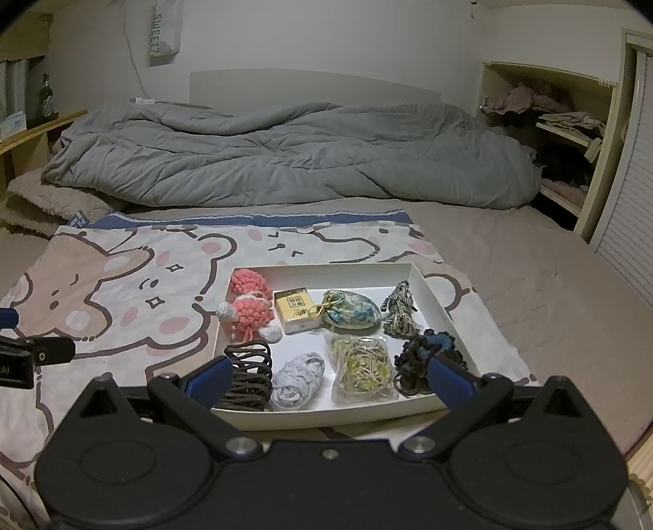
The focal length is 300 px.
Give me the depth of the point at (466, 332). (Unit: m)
0.448 m
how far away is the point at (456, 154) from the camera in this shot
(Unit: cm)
100.5 cm
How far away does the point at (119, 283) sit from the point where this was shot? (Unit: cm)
48.3 cm
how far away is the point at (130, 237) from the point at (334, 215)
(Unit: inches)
20.4 in
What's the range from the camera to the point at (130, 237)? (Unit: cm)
59.6 cm
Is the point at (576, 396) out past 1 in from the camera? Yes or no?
yes
